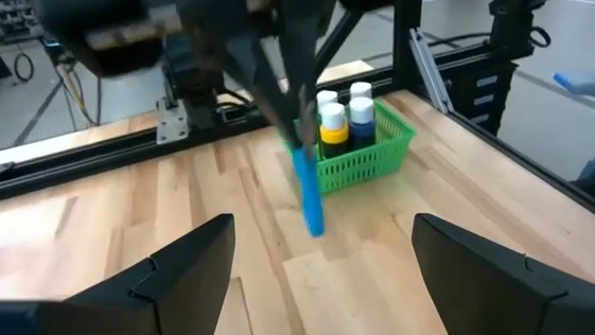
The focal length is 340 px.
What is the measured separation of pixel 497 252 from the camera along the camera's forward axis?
0.254ft

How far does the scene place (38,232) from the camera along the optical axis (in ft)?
1.440

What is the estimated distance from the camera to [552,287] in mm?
62

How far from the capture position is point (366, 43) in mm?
2965

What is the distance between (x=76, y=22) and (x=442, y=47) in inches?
28.33

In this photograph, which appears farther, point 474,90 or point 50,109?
point 50,109

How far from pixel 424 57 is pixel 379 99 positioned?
0.099 meters

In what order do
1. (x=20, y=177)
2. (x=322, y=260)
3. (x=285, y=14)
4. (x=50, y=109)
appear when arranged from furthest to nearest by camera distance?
(x=50, y=109), (x=20, y=177), (x=322, y=260), (x=285, y=14)

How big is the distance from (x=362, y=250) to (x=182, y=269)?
1.003 feet

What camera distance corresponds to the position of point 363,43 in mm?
2972

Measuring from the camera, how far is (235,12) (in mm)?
153

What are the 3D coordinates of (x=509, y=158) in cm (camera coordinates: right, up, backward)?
(27.1, 1.2, -43.8)

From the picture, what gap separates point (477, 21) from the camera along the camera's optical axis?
3.094 meters

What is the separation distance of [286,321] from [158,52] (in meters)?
0.240

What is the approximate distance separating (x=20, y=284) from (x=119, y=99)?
2.699 metres

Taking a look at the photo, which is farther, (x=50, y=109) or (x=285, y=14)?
(x=50, y=109)

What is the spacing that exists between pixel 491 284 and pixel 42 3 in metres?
0.182

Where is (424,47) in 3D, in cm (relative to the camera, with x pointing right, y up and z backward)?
(20.9, 19.8, -56.4)

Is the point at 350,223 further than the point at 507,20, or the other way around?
the point at 507,20

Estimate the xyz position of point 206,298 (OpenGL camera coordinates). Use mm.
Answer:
(-22, -31, -81)

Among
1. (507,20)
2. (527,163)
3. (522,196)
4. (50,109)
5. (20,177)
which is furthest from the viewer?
(50,109)

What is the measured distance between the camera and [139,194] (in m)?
0.479

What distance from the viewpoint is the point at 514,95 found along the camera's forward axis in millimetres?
2102
